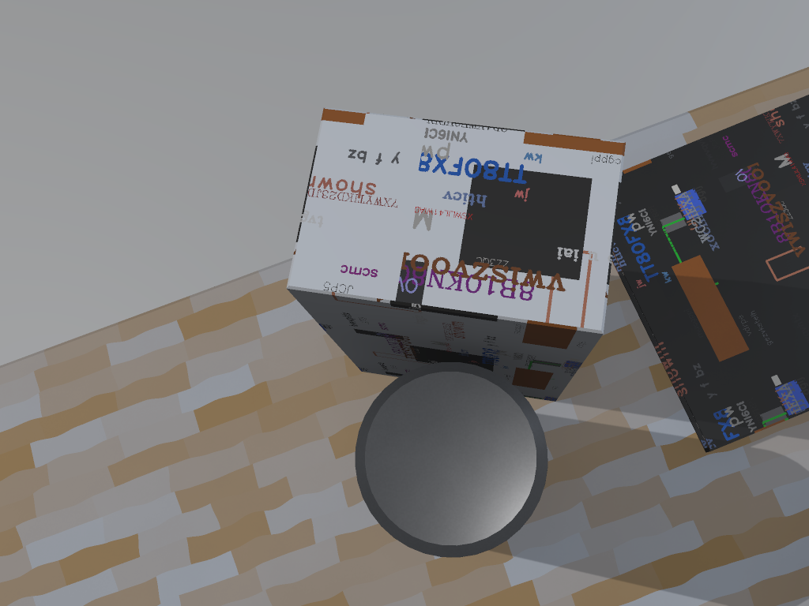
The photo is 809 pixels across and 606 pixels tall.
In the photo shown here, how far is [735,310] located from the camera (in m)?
0.395

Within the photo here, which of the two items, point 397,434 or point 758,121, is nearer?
point 397,434

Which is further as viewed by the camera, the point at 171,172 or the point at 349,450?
the point at 171,172

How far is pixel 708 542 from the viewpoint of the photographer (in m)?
0.381

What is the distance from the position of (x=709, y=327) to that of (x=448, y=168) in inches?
7.72

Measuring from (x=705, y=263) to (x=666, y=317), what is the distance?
0.110 ft

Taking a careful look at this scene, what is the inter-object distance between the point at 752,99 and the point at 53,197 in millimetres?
984

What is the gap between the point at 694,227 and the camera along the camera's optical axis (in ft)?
1.333

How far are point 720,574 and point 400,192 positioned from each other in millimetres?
244

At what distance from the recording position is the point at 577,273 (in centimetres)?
24.7

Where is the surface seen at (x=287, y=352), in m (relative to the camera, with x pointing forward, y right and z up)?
(0.420, -0.059, -0.025)

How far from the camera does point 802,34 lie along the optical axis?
1109mm

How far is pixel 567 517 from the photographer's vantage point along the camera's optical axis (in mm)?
389

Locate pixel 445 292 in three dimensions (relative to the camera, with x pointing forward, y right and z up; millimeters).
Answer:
(249, 12, 3)

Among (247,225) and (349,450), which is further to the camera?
(247,225)

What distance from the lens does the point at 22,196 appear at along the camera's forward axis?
115.7 cm

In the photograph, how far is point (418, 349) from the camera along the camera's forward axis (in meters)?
0.323
